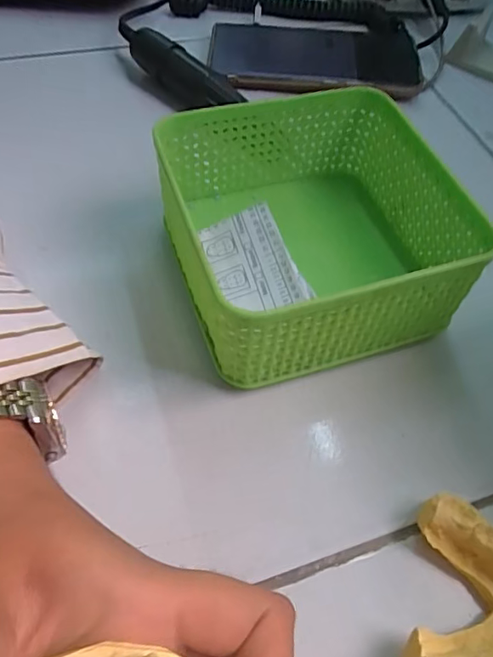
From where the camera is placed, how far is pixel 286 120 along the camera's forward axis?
27.5 cm

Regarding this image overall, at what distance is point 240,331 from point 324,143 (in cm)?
15.5

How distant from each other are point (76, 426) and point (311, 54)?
1.155 ft

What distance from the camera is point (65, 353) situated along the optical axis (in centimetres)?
20.9

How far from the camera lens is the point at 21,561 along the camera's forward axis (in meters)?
0.13

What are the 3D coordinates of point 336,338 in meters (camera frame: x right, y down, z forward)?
(0.040, 0.005, 0.224)

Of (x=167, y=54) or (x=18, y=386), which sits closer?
(x=18, y=386)

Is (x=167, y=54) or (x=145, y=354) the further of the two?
(x=167, y=54)

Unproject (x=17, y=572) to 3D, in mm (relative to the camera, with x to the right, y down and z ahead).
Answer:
(-56, 60, 125)

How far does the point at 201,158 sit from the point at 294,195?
0.224 ft

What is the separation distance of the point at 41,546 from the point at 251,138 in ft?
0.73

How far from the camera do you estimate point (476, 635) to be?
179 mm

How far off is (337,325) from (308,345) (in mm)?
16

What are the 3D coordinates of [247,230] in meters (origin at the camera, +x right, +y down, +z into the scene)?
(0.001, -0.051, 0.264)

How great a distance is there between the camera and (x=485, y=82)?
40.5cm

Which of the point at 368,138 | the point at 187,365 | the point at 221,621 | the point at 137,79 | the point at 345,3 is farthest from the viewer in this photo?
the point at 345,3

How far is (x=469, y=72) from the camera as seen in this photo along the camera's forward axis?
411 millimetres

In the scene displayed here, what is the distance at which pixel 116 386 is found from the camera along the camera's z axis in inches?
9.48

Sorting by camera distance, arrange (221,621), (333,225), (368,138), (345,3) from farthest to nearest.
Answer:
1. (345,3)
2. (333,225)
3. (368,138)
4. (221,621)

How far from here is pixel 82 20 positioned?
0.43m

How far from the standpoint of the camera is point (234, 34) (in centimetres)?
41.6

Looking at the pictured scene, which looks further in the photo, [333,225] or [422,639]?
[333,225]
